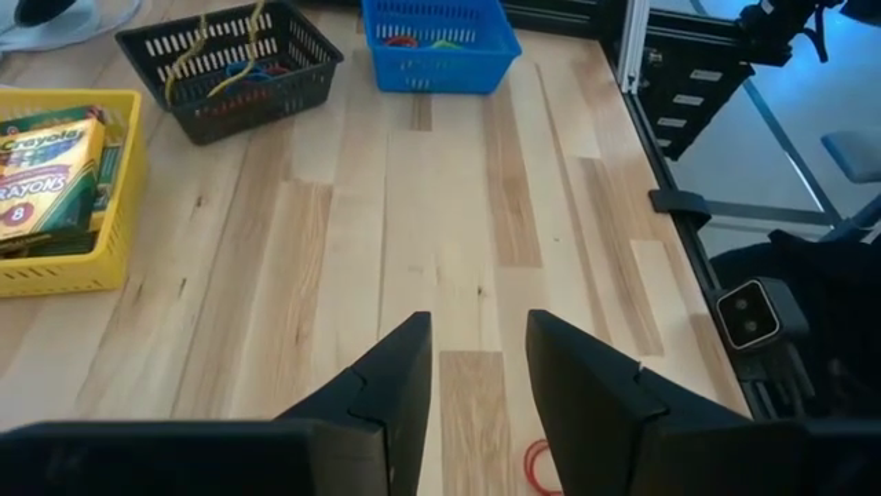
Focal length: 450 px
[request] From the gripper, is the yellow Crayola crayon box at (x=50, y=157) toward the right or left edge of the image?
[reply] Left.
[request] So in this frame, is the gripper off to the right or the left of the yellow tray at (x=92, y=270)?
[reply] Right.
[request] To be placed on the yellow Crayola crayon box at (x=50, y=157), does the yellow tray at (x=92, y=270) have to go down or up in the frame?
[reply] Up.
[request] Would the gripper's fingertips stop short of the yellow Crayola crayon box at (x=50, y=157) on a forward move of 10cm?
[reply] Yep.
